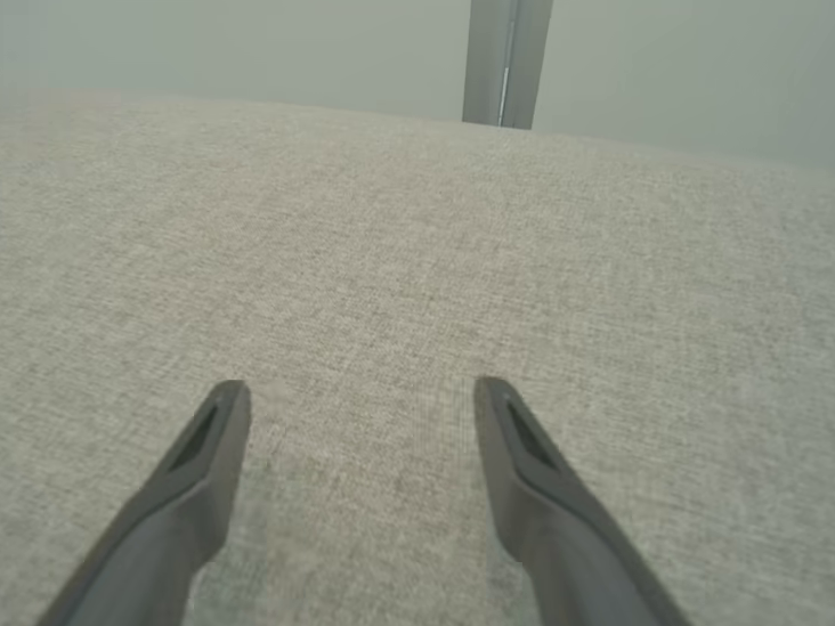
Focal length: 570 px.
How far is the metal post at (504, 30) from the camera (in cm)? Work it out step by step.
Real size ≈ 7.1 cm
Opposite edges: (469, 26), (546, 36)
Size in the image = sqrt((546 - 469)^2 + (36 - 26)^2) = 78 px
Depth = focal length * real size / size in the image = 570 * 7.1 / 78 = 51.9 cm
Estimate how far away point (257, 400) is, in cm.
13.2
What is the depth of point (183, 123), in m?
0.29
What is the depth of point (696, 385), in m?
0.13
